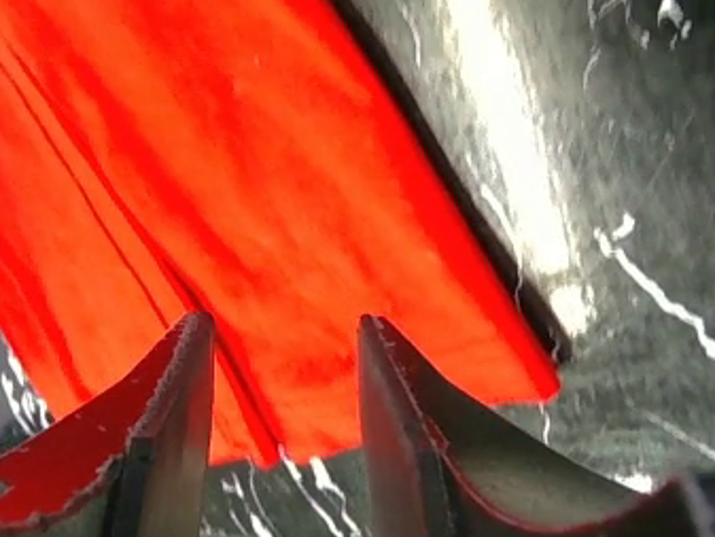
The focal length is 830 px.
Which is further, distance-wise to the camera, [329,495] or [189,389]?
[329,495]

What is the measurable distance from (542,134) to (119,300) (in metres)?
0.182

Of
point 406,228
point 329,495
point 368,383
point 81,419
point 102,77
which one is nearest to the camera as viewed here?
point 81,419

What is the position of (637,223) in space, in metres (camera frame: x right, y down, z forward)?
(0.069, -0.011, 0.212)

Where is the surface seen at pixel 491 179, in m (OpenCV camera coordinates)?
(0.035, -0.024, 0.225)

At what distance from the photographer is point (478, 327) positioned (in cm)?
24.0

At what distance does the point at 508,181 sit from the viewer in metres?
0.223

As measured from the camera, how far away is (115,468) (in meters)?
0.079

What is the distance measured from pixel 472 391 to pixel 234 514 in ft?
0.510

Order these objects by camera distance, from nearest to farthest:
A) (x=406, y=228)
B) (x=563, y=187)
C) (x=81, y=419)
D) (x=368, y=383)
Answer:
(x=81, y=419)
(x=368, y=383)
(x=563, y=187)
(x=406, y=228)

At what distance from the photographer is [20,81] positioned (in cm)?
28.9

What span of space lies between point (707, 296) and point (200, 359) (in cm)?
14.0

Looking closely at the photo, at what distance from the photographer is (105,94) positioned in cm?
26.9

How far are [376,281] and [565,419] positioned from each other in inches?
2.68

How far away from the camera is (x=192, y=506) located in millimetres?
120

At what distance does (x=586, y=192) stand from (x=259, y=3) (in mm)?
101

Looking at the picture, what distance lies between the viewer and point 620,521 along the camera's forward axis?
0.043 meters

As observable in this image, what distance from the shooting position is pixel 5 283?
355mm

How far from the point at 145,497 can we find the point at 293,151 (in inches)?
6.78

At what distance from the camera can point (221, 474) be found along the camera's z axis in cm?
34.9

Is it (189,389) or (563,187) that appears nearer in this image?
(189,389)

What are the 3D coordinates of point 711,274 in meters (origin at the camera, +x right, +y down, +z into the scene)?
(0.086, 0.001, 0.209)

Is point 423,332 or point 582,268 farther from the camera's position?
point 423,332
